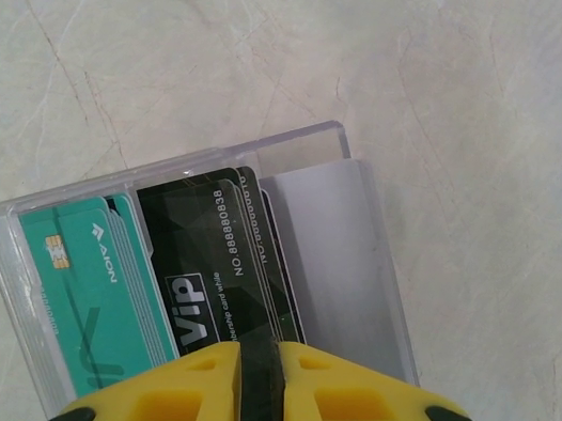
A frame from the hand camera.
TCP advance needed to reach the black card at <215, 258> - 3.8 centimetres
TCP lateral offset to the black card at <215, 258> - 1.3 centimetres left
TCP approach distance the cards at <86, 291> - 3.6 centimetres
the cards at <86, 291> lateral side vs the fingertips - left
